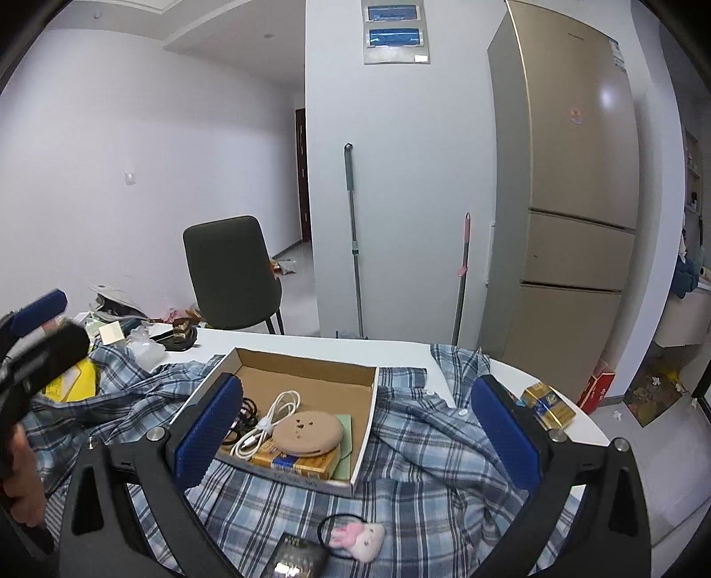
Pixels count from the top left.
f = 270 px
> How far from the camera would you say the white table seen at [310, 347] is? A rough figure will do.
51 cm
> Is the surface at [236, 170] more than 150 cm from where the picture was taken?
yes
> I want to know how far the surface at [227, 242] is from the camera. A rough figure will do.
103 cm
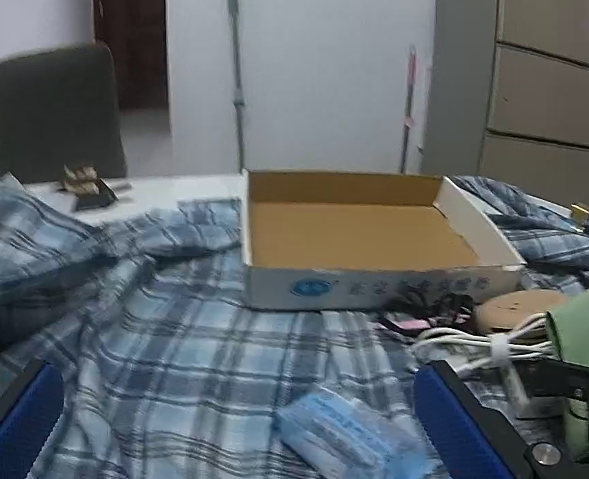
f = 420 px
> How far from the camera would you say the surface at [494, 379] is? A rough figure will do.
27 cm
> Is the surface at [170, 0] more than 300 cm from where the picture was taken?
no
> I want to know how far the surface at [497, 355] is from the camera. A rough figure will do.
25 cm
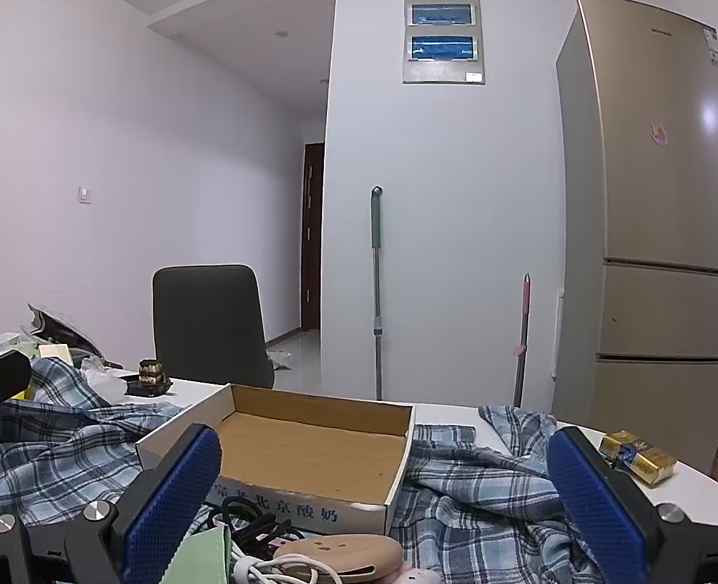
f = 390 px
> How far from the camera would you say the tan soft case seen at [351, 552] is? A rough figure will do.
20 cm
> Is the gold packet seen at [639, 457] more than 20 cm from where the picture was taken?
yes
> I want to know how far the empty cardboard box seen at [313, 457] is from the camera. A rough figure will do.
38 cm
